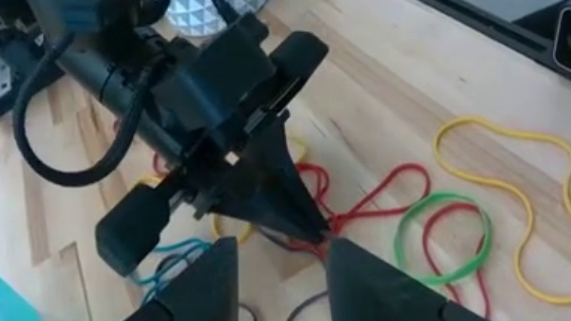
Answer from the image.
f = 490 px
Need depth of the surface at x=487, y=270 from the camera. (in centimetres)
27.1 centimetres
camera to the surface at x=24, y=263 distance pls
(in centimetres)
39.2 centimetres
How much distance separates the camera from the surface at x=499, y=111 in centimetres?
33.7 centimetres
